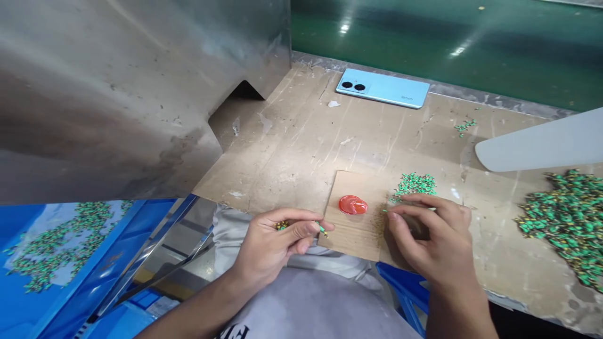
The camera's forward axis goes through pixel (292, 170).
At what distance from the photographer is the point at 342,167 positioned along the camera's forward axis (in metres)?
0.25

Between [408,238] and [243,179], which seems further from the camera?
[243,179]

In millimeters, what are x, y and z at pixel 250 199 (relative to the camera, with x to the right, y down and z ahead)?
(-70, 63, 245)

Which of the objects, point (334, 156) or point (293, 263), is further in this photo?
point (293, 263)

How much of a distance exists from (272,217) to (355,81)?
13.84 inches

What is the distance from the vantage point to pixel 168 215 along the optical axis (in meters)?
0.46

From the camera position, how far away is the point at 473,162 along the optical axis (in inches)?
9.76

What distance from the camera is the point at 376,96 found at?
275 millimetres

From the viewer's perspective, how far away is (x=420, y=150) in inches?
10.07

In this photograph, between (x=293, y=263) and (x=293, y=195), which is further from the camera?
(x=293, y=263)

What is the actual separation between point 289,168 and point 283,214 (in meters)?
0.11

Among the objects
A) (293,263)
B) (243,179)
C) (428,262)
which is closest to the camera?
(428,262)

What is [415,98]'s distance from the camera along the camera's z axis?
0.27 metres

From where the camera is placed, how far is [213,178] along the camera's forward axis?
25.6 cm

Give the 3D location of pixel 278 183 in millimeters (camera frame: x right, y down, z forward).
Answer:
(-23, 28, 249)

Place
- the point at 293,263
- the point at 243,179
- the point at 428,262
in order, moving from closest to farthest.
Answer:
the point at 428,262 → the point at 243,179 → the point at 293,263

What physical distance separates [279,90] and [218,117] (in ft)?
0.46

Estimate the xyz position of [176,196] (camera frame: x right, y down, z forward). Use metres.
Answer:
(-0.182, 0.053, 0.230)

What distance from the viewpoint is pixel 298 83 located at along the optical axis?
0.967 feet

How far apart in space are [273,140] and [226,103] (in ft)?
0.48

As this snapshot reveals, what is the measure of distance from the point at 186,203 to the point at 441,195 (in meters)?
0.64

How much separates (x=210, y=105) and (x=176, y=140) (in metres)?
0.07

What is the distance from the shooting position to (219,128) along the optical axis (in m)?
0.28
